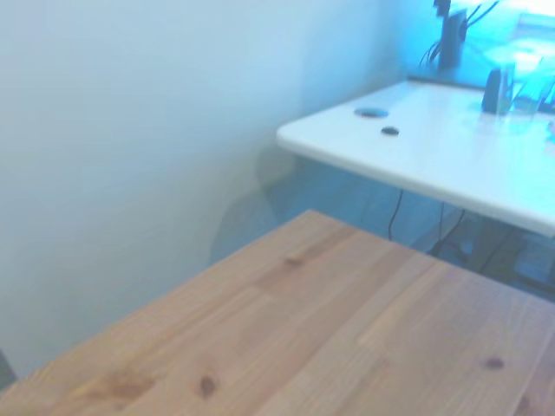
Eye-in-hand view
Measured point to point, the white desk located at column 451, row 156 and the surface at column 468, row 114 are 23.9 cm apart.
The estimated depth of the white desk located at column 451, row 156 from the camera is 82.9 cm.
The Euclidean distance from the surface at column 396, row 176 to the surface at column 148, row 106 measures 37.9 cm.
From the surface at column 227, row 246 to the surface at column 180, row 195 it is 18.9 cm.
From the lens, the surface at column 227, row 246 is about 105.8 cm away.
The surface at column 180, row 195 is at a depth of 91.0 cm.
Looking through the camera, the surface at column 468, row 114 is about 102.4 cm away.
